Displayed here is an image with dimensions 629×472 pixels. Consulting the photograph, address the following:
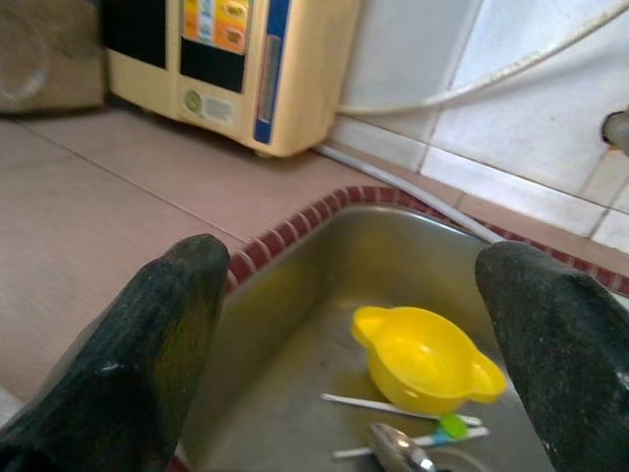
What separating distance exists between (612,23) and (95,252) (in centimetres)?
44.8

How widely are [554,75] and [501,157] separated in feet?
0.294

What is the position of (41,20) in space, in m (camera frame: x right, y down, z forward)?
(-0.226, -0.175, 0.326)

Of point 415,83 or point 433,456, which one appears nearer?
point 433,456

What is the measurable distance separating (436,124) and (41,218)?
1.246ft

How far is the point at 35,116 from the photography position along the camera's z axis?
1.205 ft

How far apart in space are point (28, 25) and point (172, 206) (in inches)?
7.93

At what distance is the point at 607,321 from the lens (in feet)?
0.204

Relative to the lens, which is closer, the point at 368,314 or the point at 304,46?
the point at 304,46

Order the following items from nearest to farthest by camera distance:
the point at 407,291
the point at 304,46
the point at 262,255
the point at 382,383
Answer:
1. the point at 262,255
2. the point at 304,46
3. the point at 382,383
4. the point at 407,291

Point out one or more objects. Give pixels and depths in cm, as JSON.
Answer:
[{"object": "spoon", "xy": [398, 453], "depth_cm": 31.2}, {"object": "yellow bowl", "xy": [423, 359], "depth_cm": 37.0}]

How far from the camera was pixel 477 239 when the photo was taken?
37.5cm

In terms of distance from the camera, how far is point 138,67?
14.77 inches

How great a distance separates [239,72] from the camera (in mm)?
332

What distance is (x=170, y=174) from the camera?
32.6 cm

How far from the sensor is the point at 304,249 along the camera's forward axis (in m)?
0.315

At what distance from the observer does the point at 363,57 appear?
1.469 feet

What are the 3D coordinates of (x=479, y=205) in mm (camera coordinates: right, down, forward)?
(178, -28, 422)
